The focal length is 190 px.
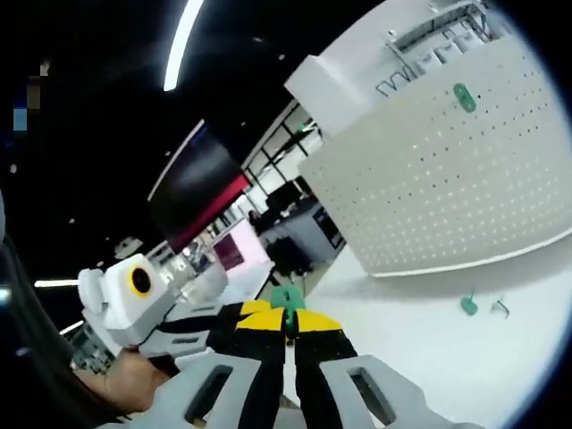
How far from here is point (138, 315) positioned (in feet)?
0.326

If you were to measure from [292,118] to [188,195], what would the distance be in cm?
359.8

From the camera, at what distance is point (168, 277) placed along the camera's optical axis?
4.427 m

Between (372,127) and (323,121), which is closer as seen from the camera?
(372,127)

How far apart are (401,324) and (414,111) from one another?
38.8 cm

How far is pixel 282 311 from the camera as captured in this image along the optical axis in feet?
0.335

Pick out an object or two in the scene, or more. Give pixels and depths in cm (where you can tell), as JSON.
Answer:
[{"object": "small wire hook", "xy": [502, 307]}, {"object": "green clip", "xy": [465, 96]}, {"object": "white table", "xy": [421, 358], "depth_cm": 19.2}]

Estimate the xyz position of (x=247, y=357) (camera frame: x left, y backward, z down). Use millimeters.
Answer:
(16, -56, 51)

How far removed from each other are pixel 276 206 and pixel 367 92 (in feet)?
7.436

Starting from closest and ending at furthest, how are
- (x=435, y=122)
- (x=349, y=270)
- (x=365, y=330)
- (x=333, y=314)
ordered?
(x=435, y=122)
(x=365, y=330)
(x=333, y=314)
(x=349, y=270)

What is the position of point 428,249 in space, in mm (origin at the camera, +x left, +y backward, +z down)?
(-299, -325, 61)

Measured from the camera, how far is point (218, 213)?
713mm

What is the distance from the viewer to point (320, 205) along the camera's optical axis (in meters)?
2.626

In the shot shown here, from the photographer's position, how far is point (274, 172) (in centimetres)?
486.7

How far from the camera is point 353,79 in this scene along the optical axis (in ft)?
6.698

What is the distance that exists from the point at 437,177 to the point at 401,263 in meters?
0.235

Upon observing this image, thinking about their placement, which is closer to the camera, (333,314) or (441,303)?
(441,303)

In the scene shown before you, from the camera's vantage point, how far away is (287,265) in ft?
9.119
